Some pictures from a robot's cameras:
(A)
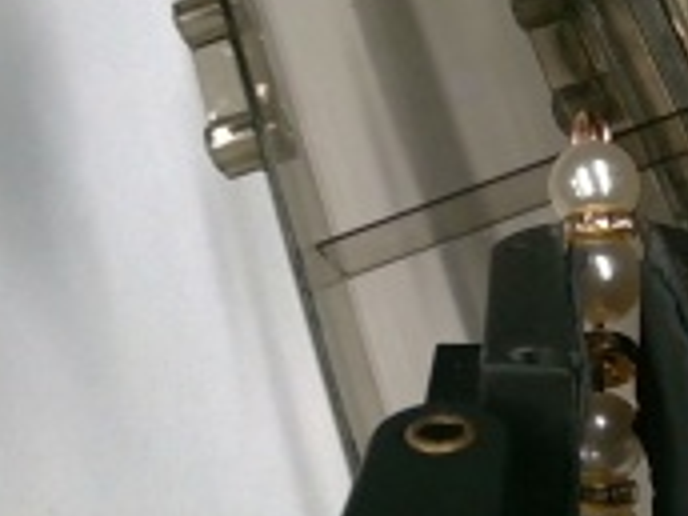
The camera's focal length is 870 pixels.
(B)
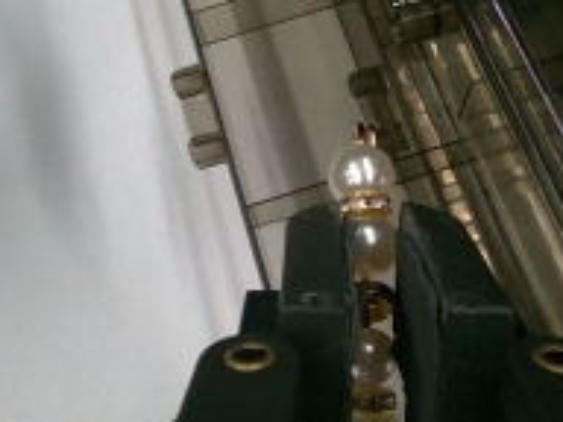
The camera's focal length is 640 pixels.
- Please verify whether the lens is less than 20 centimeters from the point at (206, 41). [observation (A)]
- Yes.
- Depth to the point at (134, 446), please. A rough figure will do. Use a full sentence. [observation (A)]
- The point at (134, 446) sits 19 centimeters from the camera.
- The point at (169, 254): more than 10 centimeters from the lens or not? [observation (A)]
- Yes.
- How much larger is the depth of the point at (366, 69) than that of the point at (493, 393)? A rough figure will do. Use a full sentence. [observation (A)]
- Taking the point at (493, 393) as the reference, the point at (366, 69) is farther away by 13 centimeters.
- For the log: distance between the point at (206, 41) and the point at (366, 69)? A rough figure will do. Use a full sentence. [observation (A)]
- The estimated distance from the point at (366, 69) to the point at (206, 41) is 6 centimeters.
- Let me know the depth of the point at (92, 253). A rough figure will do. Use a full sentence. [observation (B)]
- The z-distance from the camera to the point at (92, 253) is 24 centimeters.
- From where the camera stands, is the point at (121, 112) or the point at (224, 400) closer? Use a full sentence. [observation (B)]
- Looking at the point at (121, 112) and the point at (224, 400), the camera sits closer to the point at (224, 400).
